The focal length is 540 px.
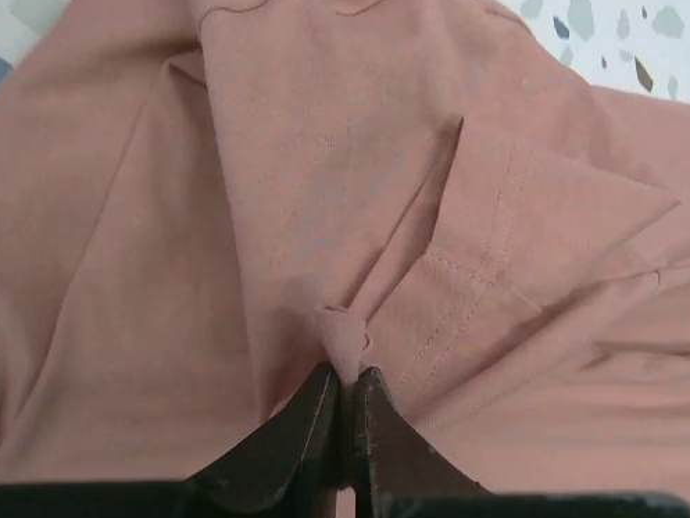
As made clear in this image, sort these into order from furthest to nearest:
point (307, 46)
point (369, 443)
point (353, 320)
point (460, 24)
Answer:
point (460, 24) > point (307, 46) > point (353, 320) > point (369, 443)

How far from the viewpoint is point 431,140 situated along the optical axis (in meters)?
0.195

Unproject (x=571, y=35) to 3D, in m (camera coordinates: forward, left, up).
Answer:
(0.252, -0.106, 0.105)

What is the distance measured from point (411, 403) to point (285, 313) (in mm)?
62

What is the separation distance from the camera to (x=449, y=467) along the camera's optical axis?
0.258ft

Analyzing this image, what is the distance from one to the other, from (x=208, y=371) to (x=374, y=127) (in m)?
0.105

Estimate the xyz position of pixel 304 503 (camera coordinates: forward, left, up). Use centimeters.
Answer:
(7.2, 0.5, -3.3)

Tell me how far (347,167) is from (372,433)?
0.110 metres

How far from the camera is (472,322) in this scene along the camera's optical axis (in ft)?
0.635

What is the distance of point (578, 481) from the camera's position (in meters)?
0.249

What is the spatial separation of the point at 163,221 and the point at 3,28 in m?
0.076

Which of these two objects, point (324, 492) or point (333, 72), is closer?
point (324, 492)

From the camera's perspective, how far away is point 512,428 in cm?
23.9

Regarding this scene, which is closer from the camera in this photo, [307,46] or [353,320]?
[353,320]

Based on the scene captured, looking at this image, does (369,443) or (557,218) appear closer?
(369,443)

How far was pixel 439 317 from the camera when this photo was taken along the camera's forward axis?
189 millimetres

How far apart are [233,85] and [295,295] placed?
0.066 m

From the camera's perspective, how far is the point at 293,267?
0.171 metres

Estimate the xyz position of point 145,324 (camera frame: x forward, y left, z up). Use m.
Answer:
(0.193, 0.070, -0.023)

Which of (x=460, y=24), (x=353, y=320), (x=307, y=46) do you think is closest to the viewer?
(x=353, y=320)

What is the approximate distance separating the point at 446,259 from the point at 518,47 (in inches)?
3.62

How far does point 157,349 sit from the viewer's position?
0.636 feet

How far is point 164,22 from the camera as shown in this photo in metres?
0.186
